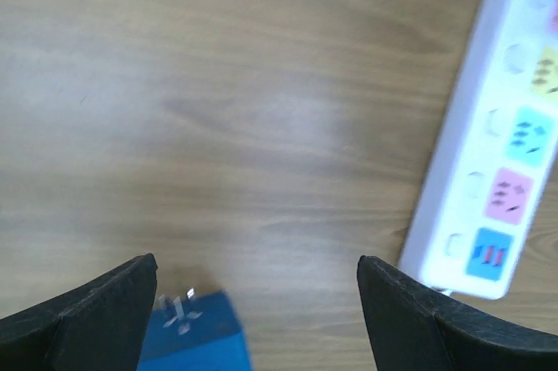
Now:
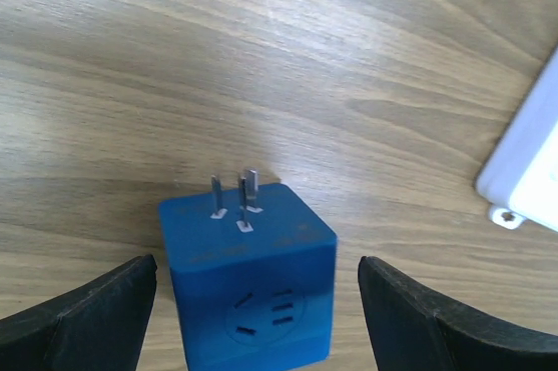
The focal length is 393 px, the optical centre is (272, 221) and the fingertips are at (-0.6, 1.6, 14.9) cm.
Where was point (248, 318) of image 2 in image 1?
out of view
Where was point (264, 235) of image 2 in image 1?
[195, 334]
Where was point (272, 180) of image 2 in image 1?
[213, 291]
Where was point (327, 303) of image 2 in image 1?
out of view
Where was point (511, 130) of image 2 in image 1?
[414, 221]
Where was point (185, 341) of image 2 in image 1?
out of view
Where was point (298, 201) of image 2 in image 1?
[226, 305]
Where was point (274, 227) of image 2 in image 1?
[200, 328]
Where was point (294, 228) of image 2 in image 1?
[216, 327]
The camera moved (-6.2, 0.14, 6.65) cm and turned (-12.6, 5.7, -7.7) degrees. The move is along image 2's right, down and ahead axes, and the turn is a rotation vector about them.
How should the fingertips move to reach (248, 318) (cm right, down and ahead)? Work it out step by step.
Match in image 1: out of view, so can't triangulate
Depth by eye ~ 13.4 cm
Right of the camera = (x - centre x) * depth / focal length = (248 - 272) * 13.4 / 393 = -0.8 cm
Down from the camera = (y - centre y) * depth / focal length = (318 - 221) * 13.4 / 393 = 3.3 cm
From the fingertips = (right, down, depth) - fingertips = (-0.8, 3.3, 13.4) - (-0.6, 1.6, 14.9) = (-0.2, 1.7, -1.5) cm
Between the fingers? yes
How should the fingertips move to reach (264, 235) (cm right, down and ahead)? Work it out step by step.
Match in image 1: (195, 334)
Lens distortion: small
With the camera's turn undone = (195, 334) rotated by (12.6, -5.7, 7.7) degrees = (148, 233)
Shift in x = 148 - 264 = -116 px
Pixels from centre = 148 - 272 = -124 px
Depth = (focal length * move right - pixels from centre * move ahead) / shift = (393 * (-6.2) - (-124) * 6.65) / (-116) = (-2436.6 - (-824.6)) / (-116) = -1612 / (-116) = 13.9 cm
Right of the camera = (x - centre x) * depth / focal length = (264 - 272) * 13.9 / 393 = -0.3 cm
Down from the camera = (y - centre y) * depth / focal length = (235 - 221) * 13.9 / 393 = 0.5 cm
From the fingertips = (right, down, depth) - fingertips = (-0.3, 0.5, 13.9) - (-0.6, 1.6, 14.9) = (0.3, -1.1, -1.0) cm
Between the fingers? maybe
